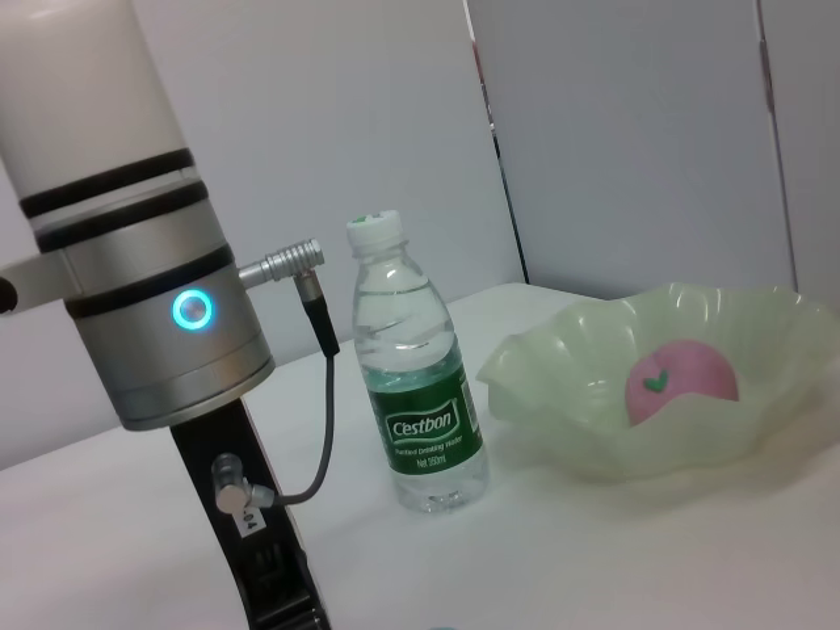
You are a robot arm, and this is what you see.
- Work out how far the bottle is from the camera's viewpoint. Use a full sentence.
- The bottle has a depth from the camera of 0.447 metres.
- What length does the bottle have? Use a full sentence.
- The actual length of the bottle is close to 0.178 metres.
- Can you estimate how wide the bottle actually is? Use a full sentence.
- Width-wise, the bottle comes in at 0.058 metres.
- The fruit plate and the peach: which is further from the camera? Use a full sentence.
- Between the fruit plate and the peach, the one lying at greater depth is the fruit plate.
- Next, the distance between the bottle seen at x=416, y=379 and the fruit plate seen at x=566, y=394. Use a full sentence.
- The distance of the bottle from the fruit plate is about 0.149 metres.
